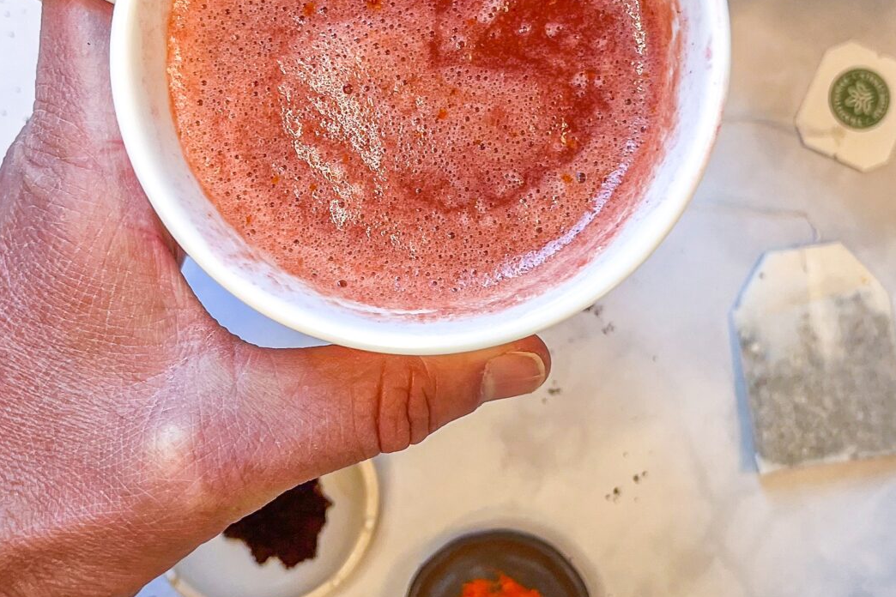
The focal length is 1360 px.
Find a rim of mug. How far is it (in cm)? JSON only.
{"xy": [388, 324], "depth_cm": 23.4}
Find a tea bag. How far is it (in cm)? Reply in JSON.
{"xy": [819, 360], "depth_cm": 34.6}
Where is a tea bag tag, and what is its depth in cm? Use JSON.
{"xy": [856, 106], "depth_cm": 34.3}
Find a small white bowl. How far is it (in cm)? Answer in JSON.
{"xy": [270, 580], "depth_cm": 35.1}
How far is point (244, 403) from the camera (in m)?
0.270
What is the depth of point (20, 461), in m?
0.280
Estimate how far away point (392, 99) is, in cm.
24.7
